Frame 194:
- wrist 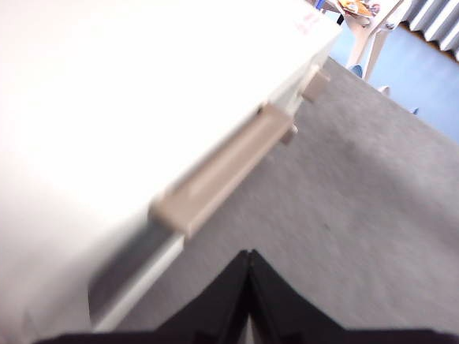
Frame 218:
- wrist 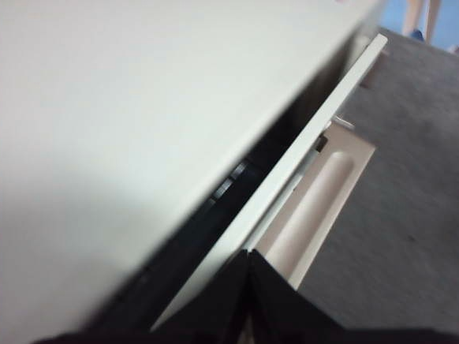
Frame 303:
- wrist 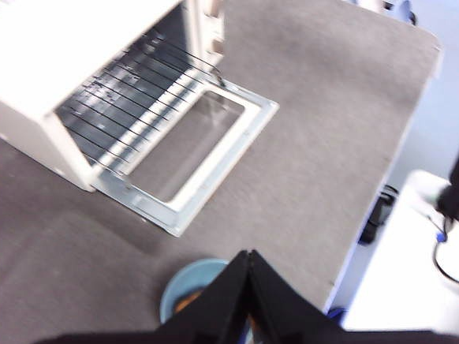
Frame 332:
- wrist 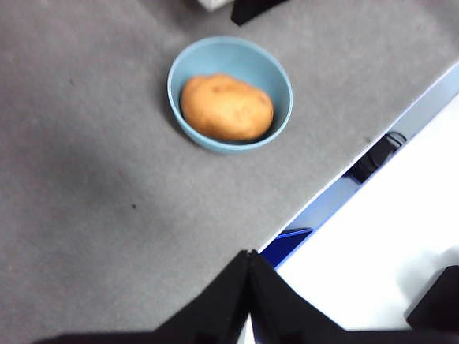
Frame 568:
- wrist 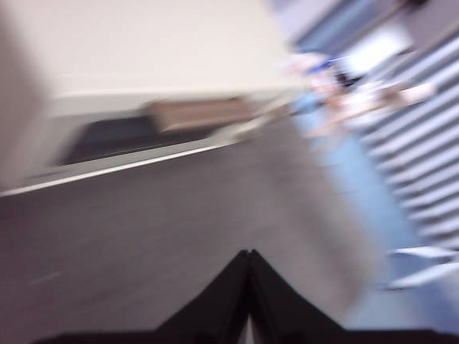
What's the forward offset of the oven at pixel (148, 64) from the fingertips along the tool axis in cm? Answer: 19.3 centimeters
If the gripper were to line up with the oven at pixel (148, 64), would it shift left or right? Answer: left
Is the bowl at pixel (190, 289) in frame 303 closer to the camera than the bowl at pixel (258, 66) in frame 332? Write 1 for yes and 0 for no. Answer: 0
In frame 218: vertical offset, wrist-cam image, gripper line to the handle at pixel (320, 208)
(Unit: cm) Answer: 0.9 centimeters up
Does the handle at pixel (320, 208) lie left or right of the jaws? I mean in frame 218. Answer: right
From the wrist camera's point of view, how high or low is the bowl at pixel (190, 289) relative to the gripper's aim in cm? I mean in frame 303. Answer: 22.4 centimeters down
